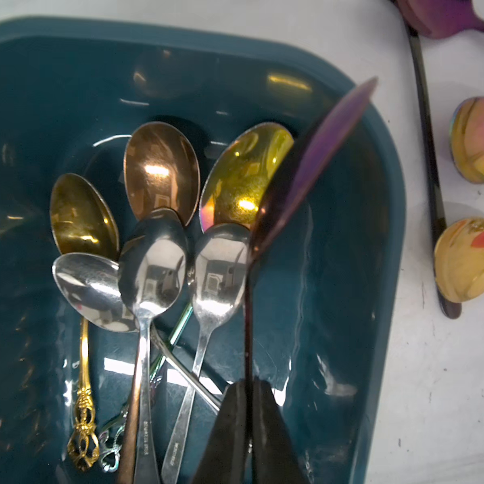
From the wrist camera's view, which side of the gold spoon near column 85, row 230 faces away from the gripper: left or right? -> left
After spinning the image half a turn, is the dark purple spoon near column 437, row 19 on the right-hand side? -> no
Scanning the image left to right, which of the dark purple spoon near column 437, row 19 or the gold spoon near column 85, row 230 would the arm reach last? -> the dark purple spoon
